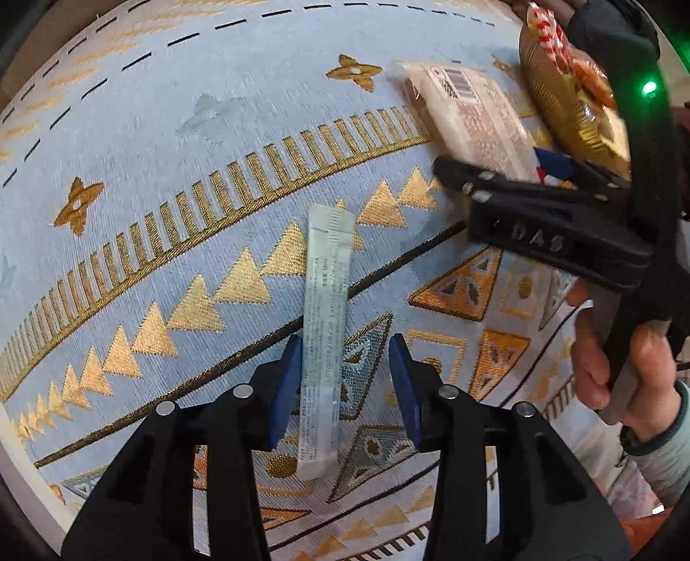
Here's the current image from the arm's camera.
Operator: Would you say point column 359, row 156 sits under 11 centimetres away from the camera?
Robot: No
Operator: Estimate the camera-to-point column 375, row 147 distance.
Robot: Approximately 14.6 centimetres
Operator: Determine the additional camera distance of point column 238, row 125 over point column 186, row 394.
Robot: Approximately 2.1 centimetres
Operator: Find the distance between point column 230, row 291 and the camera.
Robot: Approximately 11.8 centimetres
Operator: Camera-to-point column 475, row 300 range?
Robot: Approximately 15.5 centimetres
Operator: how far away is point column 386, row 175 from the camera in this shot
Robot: Approximately 14.5 centimetres
